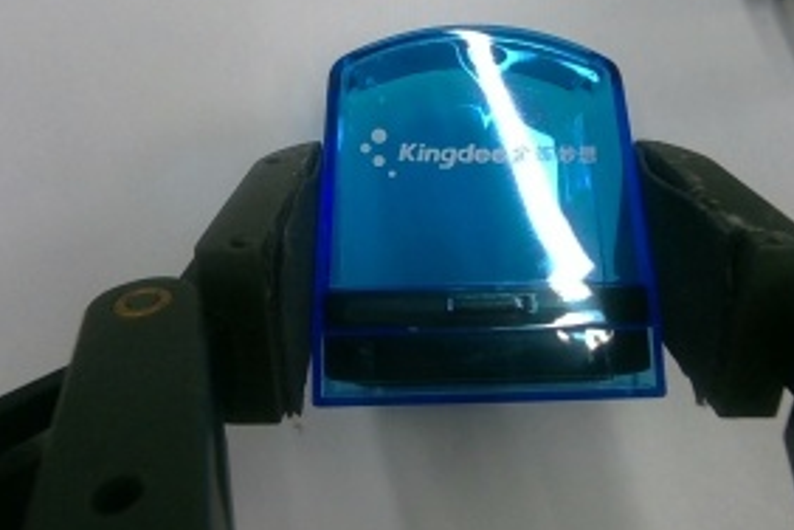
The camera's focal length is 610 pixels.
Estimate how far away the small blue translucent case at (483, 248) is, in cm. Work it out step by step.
Real size ≈ 5.5 cm
Endpoints: (478, 26), (488, 398)
Apparent size = √((488 - 478)² + (398 - 26)²) = 372 px
Distance from the camera = focal length · real size / apparent size = 610 · 5.5 / 372 = 9.0 cm
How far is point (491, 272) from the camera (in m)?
0.086
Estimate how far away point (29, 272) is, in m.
0.112
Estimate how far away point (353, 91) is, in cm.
9.2
